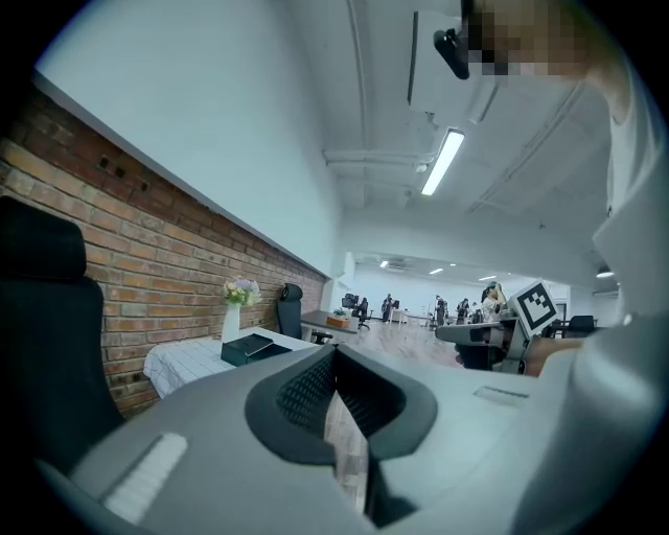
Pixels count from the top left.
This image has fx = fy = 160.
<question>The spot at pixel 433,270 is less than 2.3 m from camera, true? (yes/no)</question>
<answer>No.</answer>
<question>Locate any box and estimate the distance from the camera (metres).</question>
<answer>254,347, 0.64 m</answer>
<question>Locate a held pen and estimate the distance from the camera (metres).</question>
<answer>I can't find the held pen in this picture.</answer>
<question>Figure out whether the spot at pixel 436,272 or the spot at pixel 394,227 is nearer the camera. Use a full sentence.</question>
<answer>Of the spot at pixel 394,227 and the spot at pixel 436,272, the camera is closer to the spot at pixel 394,227.</answer>
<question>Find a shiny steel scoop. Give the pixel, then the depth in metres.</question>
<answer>I can't answer that: there isn't a shiny steel scoop in the photo.</answer>
